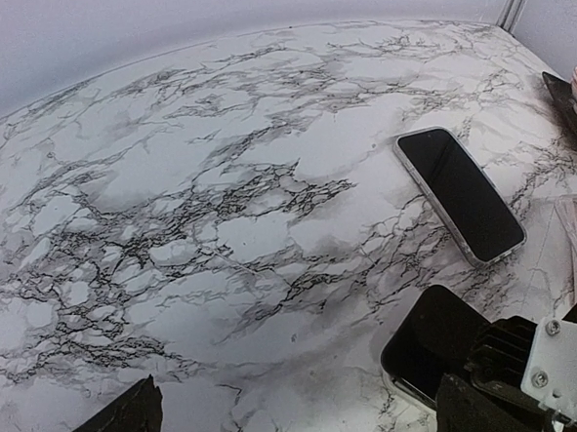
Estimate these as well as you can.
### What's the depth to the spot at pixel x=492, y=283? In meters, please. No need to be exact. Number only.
0.23

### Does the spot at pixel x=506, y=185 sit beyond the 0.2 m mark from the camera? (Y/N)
Y

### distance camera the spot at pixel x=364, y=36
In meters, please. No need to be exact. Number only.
0.45

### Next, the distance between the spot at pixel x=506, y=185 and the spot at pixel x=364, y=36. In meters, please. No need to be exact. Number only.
0.31

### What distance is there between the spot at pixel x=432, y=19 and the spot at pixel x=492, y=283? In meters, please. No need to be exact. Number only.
0.54

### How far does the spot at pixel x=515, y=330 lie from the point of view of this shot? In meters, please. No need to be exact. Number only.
0.12

